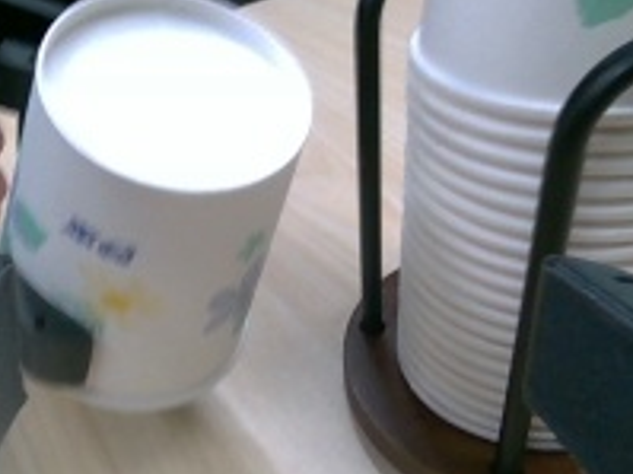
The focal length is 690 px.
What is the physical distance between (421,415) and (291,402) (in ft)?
0.142

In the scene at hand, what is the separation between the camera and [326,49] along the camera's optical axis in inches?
17.74

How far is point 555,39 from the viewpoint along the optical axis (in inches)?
5.24

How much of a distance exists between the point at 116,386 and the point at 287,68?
0.274ft

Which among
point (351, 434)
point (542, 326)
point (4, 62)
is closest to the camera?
point (542, 326)

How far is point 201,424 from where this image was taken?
21.8 cm

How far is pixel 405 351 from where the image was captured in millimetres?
211

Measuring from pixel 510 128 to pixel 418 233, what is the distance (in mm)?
45

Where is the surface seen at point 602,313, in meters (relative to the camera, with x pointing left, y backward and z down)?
(-0.032, -0.084, 0.009)

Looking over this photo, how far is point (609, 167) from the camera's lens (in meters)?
0.144

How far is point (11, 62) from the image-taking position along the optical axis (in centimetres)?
19.0

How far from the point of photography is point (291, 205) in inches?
12.37

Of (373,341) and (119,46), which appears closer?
(119,46)

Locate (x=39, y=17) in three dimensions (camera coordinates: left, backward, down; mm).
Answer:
(84, -201, -67)

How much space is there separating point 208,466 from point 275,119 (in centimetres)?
11.8

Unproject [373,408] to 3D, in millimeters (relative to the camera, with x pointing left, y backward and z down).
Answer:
(-16, -207, 51)

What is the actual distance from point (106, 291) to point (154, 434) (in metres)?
0.094

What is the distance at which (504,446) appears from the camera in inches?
6.95

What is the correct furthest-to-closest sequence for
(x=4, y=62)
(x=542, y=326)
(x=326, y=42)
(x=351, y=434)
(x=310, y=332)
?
1. (x=326, y=42)
2. (x=310, y=332)
3. (x=351, y=434)
4. (x=4, y=62)
5. (x=542, y=326)

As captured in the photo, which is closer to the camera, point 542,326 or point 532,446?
point 542,326

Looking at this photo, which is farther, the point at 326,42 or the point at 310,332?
the point at 326,42

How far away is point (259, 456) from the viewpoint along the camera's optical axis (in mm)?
208

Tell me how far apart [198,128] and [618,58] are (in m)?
0.071
